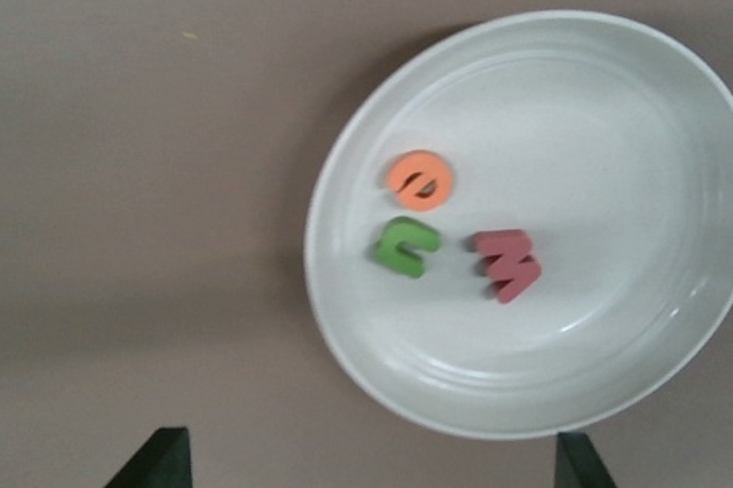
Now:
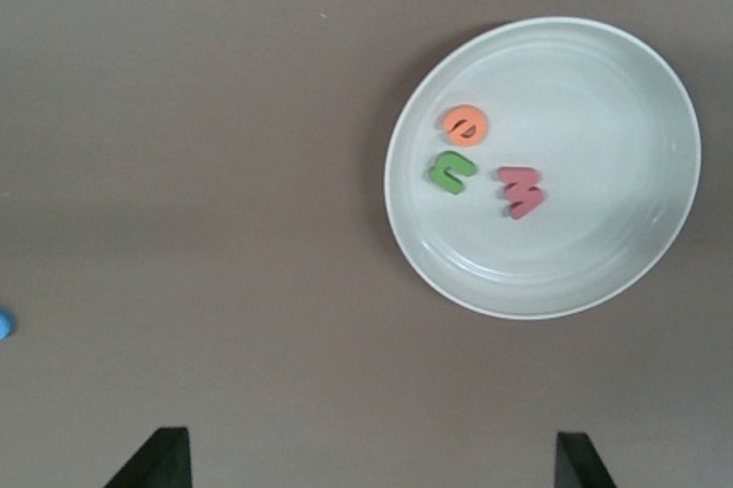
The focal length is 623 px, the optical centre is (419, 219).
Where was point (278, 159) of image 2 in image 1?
[151, 250]
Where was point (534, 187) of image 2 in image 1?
[527, 256]
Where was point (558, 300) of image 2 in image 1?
[572, 405]
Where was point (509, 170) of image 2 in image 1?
[489, 237]
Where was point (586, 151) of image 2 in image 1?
[596, 200]
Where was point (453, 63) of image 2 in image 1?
[393, 92]
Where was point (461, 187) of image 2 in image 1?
[422, 266]
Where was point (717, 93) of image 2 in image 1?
out of view
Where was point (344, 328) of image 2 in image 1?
[278, 465]
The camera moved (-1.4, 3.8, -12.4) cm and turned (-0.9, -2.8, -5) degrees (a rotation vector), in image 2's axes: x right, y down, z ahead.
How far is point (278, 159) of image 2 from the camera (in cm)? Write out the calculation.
Match in image 1: (151, 250)
Lens distortion: small
With the camera's turn undone = (151, 250) rotated by (0.9, 2.8, 5) degrees = (185, 218)
Parallax in x = 185 - 278 = -93 px
Pixels from centre = 185 - 419 = -234 px
Depth = (focal length * move right - pixels from centre * move ahead) / parallax = (623 * (-1.4) - (-234) * (-12.4)) / (-93) = (-872.2 - 2901.6) / (-93) = -3773.8 / (-93) = 40.6 cm
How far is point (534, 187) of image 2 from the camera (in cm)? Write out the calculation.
Match in image 1: (527, 256)
Lens distortion: small
With the camera's turn undone = (527, 256) rotated by (0.9, 2.8, 5) degrees = (555, 257)
Parallax in y = 257 - 187 = 70 px
Pixels from centre = 257 - 219 = 38 px
Depth = (focal length * move down - pixels from centre * move ahead) / parallax = (623 * 3.8 - 38 * (-12.4)) / 70 = (2367.4 - (-471.2)) / 70 = 2838.6 / 70 = 40.6 cm
